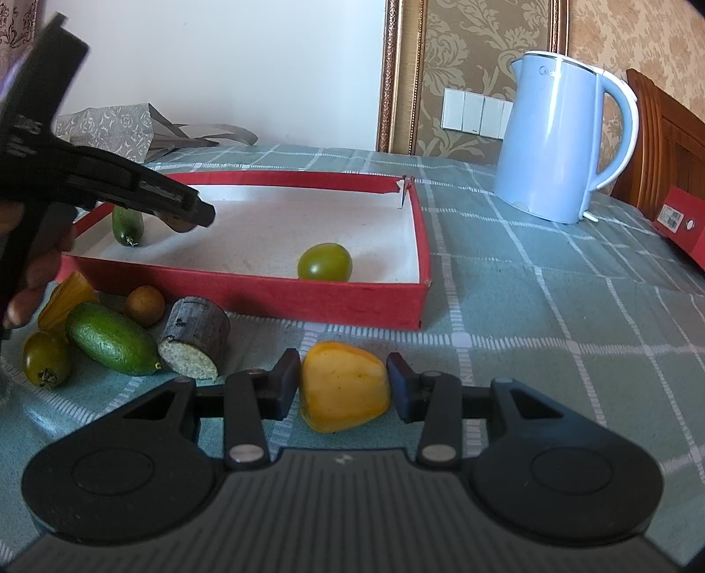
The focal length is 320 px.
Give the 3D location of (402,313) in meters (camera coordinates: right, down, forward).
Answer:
(0.034, 0.019, 0.182)

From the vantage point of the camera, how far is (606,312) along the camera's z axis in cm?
21.5

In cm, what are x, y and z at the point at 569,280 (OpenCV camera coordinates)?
(21.1, 0.2, 25.3)

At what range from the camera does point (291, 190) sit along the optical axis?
0.34 m

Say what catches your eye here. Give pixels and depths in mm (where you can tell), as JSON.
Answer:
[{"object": "blue kettle", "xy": [564, 137], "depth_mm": 328}, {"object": "box", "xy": [265, 291], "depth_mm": 182}, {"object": "patterned bag", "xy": [115, 128], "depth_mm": 471}, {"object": "brown round fruit", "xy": [146, 305], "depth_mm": 176}, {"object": "green tomato", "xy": [46, 364]}, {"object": "green oblong fruit", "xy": [113, 337], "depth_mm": 139}]

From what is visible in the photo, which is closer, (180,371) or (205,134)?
(180,371)

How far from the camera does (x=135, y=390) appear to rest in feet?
0.47

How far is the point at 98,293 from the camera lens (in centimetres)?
20.6

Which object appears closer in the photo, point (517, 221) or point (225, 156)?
point (517, 221)

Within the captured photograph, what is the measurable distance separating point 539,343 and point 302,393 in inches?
6.33

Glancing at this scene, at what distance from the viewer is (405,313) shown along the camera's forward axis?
0.597ft

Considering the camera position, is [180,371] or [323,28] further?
[323,28]

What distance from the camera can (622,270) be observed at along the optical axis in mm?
278

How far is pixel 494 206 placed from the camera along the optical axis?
397 millimetres

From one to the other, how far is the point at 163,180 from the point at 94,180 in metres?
0.04

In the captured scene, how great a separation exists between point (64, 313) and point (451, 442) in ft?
0.68

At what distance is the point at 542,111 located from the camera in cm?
33.4

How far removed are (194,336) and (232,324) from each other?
0.159 feet
